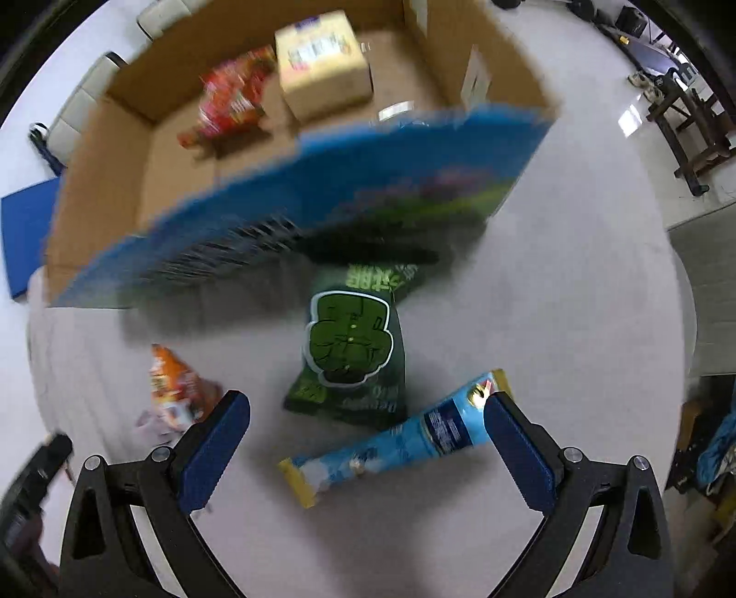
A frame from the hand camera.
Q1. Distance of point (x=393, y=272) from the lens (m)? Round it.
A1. 0.15 m

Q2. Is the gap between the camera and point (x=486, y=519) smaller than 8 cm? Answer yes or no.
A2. no

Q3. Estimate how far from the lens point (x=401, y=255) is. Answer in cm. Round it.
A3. 16 cm

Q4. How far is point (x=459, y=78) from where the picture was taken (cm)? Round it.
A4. 12 cm

